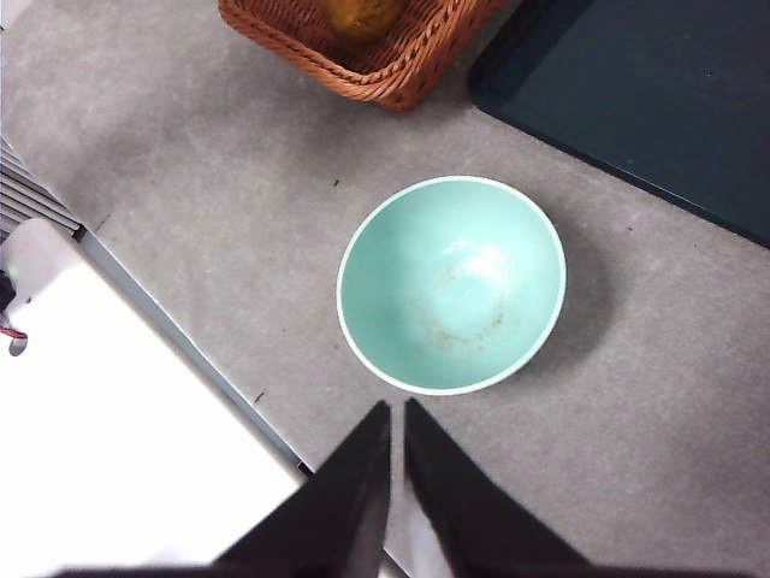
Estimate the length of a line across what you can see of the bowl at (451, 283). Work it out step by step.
True span: about 11.7 cm
Edges: (338, 286), (564, 286)
Apparent span = 564 - 338 = 226 px
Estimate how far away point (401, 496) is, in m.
0.303
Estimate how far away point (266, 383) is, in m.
0.353
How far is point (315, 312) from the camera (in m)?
0.359
